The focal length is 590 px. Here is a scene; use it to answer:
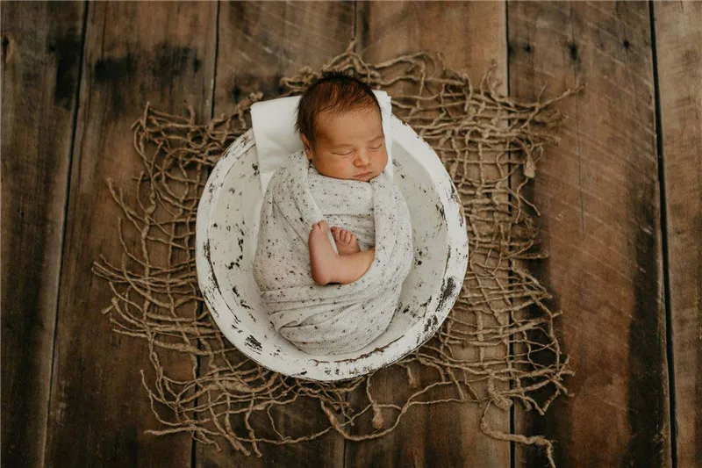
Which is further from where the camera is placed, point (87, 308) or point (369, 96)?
point (87, 308)

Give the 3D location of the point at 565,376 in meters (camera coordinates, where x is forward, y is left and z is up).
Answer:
(1.07, -0.39, -0.26)

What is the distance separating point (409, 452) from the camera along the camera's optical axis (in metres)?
1.05

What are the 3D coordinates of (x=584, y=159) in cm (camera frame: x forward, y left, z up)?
(113, -45, 14)

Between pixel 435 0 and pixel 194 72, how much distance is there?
0.51 meters

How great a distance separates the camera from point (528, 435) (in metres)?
1.06

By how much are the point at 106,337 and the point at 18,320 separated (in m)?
0.17

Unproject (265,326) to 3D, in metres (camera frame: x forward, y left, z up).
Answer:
(1.00, 0.14, -0.16)

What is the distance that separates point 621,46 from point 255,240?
2.67 ft

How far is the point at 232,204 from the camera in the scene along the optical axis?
102 centimetres

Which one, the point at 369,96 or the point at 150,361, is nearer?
the point at 369,96

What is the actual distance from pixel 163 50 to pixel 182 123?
16 cm

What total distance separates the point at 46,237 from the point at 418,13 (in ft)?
2.77

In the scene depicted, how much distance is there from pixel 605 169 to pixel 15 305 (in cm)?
114

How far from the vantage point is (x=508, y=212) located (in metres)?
1.10

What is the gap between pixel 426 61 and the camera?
3.84ft

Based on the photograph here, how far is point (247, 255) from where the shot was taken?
3.51 feet

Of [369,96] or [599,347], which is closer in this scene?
[369,96]

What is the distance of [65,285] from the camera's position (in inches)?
43.8

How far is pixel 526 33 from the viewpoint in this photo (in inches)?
46.5

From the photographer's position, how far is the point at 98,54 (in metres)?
1.19
